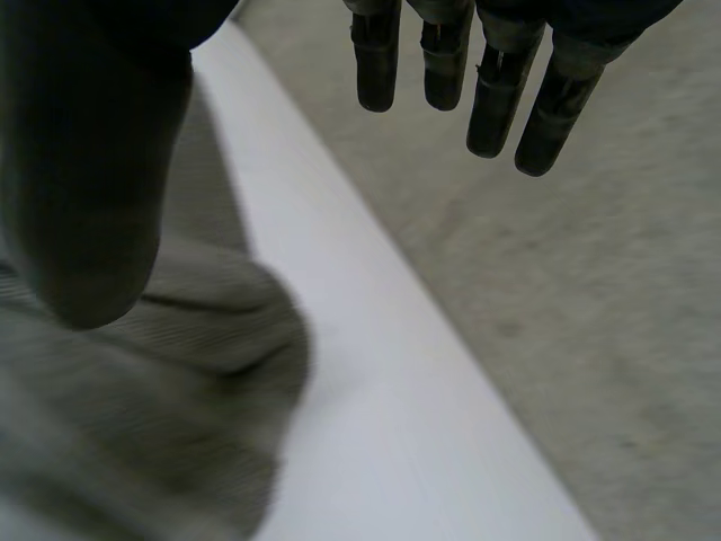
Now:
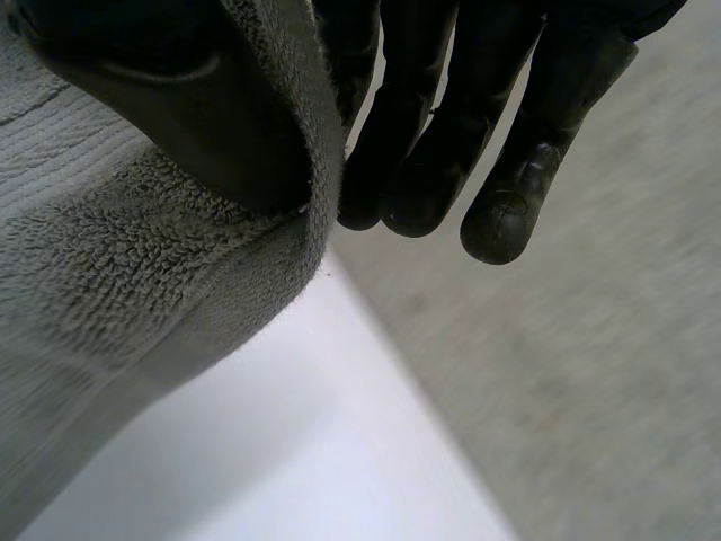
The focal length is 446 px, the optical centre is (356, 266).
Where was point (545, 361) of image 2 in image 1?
[649, 387]
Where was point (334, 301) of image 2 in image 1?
[428, 326]
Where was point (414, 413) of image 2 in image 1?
[511, 438]
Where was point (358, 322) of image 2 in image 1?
[451, 346]
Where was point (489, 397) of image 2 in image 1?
[587, 422]
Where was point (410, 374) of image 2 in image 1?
[502, 398]
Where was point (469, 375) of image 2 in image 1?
[565, 400]
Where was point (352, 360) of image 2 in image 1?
[452, 385]
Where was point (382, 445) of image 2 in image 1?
[491, 472]
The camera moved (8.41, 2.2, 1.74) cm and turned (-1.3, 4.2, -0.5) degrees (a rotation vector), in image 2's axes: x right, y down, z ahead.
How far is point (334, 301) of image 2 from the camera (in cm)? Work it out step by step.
In image 1: (428, 326)
Lens distortion: small
Without the rotation = (428, 326) rotated by (1.3, -4.2, 0.5) degrees = (394, 316)
Disparity in x = 394 - 334 = 60 px
Pixels from centre = 394 - 356 = 38 px
Depth = (focal length * move right - pixels from centre * move ahead) / disparity = (446 * 8.41 - 38 * 1.74) / 60 = (3750.86 - 66.12) / 60 = 3684.74 / 60 = 61.4 cm
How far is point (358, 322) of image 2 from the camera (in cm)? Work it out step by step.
In image 1: (451, 346)
Lens distortion: small
Without the rotation = (451, 346) rotated by (1.3, -4.2, 0.5) degrees = (416, 335)
Disparity in x = 416 - 358 = 58 px
Pixels from centre = 416 - 356 = 60 px
Depth = (focal length * move right - pixels from centre * move ahead) / disparity = (446 * 8.41 - 60 * 1.74) / 58 = (3750.86 - 104.4) / 58 = 3646.46 / 58 = 62.9 cm
